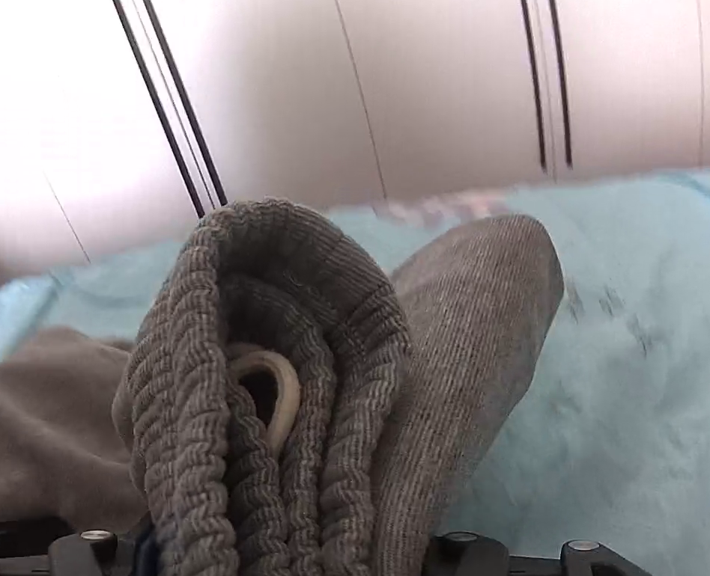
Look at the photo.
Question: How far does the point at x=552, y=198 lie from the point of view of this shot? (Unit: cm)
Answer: Maybe 48.8 centimetres.

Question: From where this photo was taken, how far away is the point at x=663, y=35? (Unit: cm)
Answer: I'd estimate 102.2 centimetres.

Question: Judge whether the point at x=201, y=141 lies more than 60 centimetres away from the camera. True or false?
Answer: True

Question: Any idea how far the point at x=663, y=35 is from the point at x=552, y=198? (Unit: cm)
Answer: It comes to 89.5 centimetres.

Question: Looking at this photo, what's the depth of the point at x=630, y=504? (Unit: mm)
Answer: About 215 millimetres from the camera.

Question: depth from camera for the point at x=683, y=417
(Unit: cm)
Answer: 24.7 centimetres from the camera.

